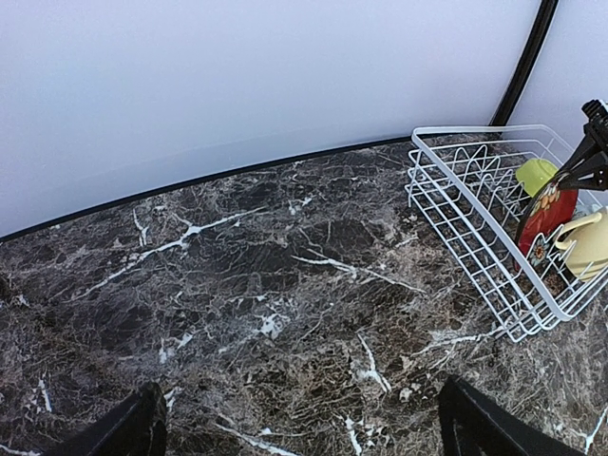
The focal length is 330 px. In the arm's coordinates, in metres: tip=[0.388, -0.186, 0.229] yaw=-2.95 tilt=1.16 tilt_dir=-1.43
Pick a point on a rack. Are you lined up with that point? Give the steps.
Rack: at (465, 189)
Where the gripper would land if lowered straight down: (276, 448)
Offset right in the image ≈ 0.201 m
Offset up in the image ≈ 0.236 m
Image right, in the arm's axes = (cos(yaw), sin(yaw)) = (cos(-2.95), sin(-2.95)) = (-0.982, -0.190)
Image up, in the arm's axes = (-sin(yaw), cos(yaw)) = (0.190, -0.982)
Move = offset right × image right + offset up × image up = 0.201 × (-0.982, -0.190) + 0.236 × (0.190, -0.982) = (-0.153, -0.270) m
New position = tip + move = (0.388, -0.186) + (-0.153, -0.270) = (0.235, -0.456) m
Distance to move = √((-0.153)² + (-0.270)²) = 0.310 m
Lined up (within 0.02 m)? 0.310 ≥ 0.02, so no
